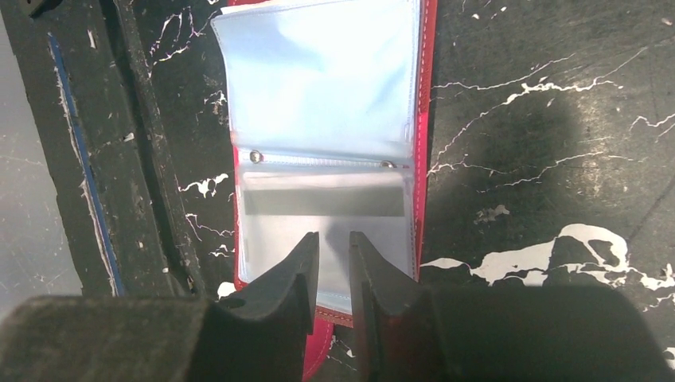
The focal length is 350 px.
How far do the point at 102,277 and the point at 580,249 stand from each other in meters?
0.32

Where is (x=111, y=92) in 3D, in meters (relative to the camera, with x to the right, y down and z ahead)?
(-0.159, -0.071, 0.240)

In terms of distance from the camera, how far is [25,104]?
0.963 ft

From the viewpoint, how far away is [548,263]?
0.418 ft

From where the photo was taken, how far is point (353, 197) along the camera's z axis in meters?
0.15

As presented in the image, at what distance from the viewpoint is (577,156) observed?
0.12 m

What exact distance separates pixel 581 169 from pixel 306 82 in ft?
0.37

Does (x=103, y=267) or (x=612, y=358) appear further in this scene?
(x=103, y=267)

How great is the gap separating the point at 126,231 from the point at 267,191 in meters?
0.15

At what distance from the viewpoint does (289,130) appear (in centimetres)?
16.2

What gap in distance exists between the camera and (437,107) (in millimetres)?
138

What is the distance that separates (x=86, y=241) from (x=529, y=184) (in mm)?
318

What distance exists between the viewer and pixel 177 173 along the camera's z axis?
8.51 inches

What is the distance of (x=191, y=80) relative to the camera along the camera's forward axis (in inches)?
7.82

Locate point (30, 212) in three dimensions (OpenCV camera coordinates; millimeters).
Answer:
(-289, 17, 320)

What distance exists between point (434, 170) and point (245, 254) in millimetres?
110

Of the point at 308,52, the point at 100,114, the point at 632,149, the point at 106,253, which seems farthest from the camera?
the point at 106,253

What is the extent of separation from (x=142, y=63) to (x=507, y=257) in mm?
234

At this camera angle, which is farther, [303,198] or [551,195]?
[303,198]

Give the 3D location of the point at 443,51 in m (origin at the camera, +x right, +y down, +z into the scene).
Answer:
(0.041, -0.056, 0.133)

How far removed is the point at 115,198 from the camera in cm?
25.6

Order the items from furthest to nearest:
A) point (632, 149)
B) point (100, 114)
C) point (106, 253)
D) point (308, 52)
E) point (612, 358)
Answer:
point (106, 253), point (100, 114), point (308, 52), point (632, 149), point (612, 358)

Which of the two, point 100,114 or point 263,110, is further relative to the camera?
point 100,114
